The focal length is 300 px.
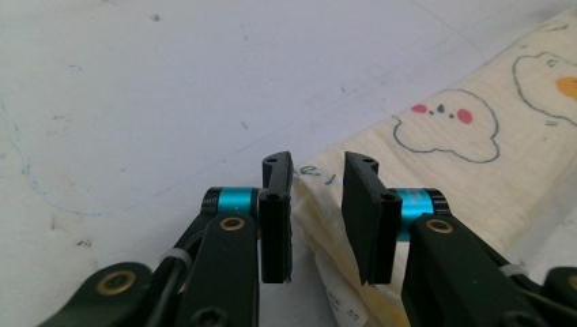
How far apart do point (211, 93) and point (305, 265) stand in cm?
10.2

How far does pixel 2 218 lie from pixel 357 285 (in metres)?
0.133

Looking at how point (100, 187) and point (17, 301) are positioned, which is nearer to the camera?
point (17, 301)

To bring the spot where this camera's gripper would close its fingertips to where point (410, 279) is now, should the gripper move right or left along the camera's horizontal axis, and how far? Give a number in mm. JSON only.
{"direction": "right", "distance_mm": 19}

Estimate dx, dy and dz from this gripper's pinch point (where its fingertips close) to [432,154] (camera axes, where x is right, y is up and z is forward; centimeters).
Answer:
(5.4, 1.1, 1.7)

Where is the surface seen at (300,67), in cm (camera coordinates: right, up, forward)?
(0.7, 6.0, 18.4)

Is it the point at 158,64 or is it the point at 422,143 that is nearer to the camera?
the point at 422,143

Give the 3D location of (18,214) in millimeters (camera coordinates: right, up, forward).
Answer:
(-105, -20, 114)

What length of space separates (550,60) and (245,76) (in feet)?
0.623

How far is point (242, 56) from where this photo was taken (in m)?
0.181

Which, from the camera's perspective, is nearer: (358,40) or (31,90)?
(31,90)

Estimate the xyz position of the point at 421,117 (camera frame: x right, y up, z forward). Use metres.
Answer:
(0.064, 0.022, 0.143)

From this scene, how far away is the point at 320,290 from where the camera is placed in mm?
116

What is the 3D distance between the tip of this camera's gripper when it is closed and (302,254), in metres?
0.032

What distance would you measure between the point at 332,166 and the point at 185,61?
118 millimetres

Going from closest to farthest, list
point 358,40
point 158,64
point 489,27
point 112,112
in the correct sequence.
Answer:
point 112,112 → point 158,64 → point 358,40 → point 489,27

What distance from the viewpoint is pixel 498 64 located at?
0.173 m

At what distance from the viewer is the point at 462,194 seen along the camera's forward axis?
11.9 centimetres

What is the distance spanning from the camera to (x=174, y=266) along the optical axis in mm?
62

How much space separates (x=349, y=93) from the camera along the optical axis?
0.178m

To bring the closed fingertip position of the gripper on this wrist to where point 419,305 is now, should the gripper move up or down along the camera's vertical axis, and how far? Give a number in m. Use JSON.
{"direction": "down", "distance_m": 0.024}

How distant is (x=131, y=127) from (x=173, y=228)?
58 mm

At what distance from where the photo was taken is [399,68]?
0.198 metres

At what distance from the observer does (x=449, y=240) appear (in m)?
0.064

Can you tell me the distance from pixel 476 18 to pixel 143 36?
0.265 meters

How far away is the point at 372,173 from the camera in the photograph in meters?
0.085

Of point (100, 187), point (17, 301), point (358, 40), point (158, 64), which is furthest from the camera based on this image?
point (358, 40)
